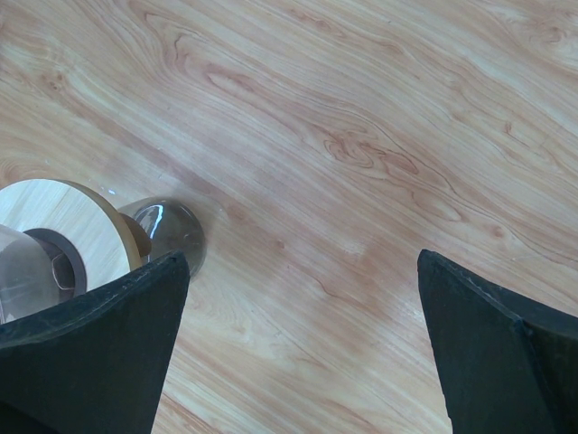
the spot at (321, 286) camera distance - 13.5 inches
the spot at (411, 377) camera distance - 13.1 inches
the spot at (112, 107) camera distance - 14.9 inches
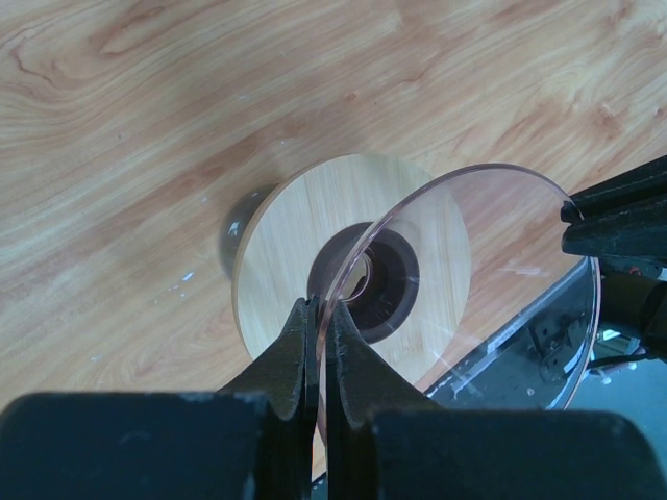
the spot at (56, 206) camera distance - 10.6 inches
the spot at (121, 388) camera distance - 11.9 inches
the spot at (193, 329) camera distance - 12.5 inches
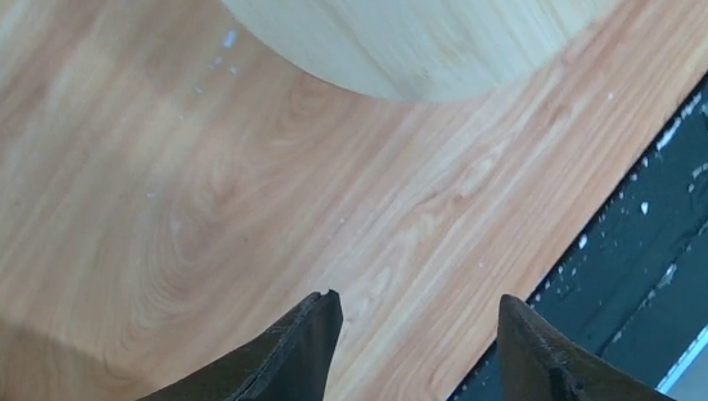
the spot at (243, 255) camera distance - 11.2 inches
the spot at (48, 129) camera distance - 10.3 inches
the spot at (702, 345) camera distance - 13.4 inches
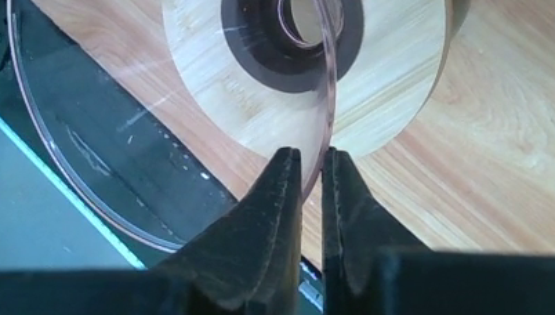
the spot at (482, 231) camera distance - 14.4 inches
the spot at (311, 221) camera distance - 16.7 inches
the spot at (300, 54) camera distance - 8.2 inches
